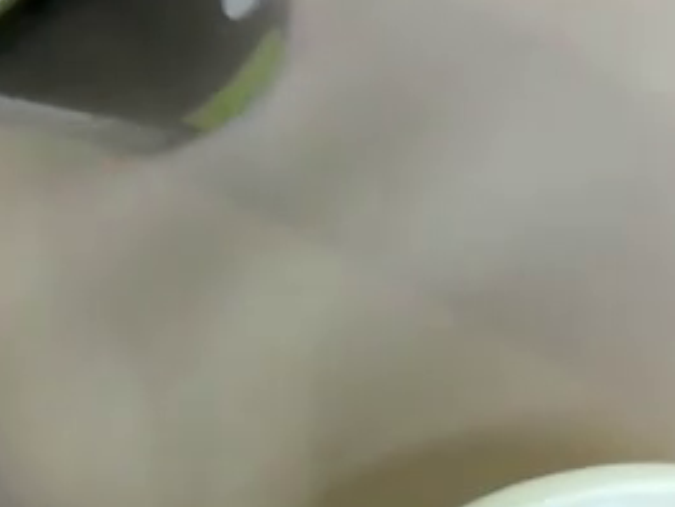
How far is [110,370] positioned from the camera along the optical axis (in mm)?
169

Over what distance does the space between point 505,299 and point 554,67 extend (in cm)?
4.4

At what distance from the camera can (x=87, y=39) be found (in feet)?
0.24

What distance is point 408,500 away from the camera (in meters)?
0.17

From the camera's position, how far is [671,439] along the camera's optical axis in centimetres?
17.2

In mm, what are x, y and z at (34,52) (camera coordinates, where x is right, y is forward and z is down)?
(-23, 67, -16)

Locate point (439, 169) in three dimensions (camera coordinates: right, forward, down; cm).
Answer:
(1.9, 16.7, -1.5)

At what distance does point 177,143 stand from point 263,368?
0.145ft

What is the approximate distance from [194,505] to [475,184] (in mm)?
80

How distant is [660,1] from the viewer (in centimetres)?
16.5

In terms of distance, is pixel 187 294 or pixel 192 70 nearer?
pixel 192 70

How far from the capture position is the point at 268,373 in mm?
169

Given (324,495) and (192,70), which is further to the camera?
(324,495)

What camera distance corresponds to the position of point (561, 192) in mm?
167

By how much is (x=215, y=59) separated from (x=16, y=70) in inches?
1.88

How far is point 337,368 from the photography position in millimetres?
169

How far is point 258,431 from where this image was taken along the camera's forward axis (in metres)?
0.17

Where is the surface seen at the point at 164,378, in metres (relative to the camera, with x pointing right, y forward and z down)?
(-0.032, 0.169, 0.023)

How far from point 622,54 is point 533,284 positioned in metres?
0.05
